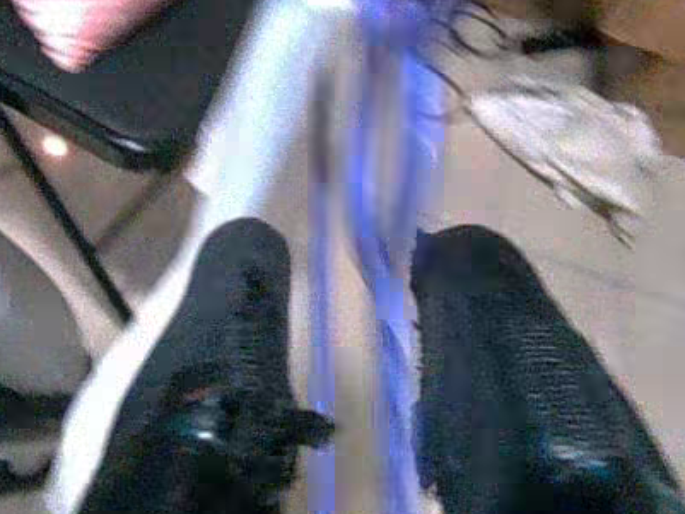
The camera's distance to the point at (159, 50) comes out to 78.5 centimeters.
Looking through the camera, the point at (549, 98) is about 135.4 centimeters away.
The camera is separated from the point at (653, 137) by 129.2 centimeters.
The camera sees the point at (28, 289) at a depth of 47.8 centimeters.
